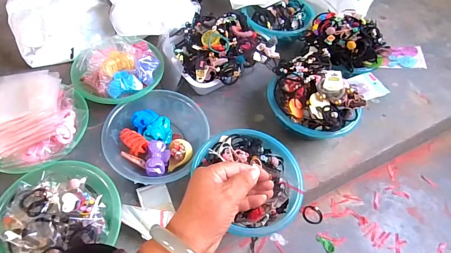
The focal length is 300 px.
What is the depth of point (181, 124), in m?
0.669
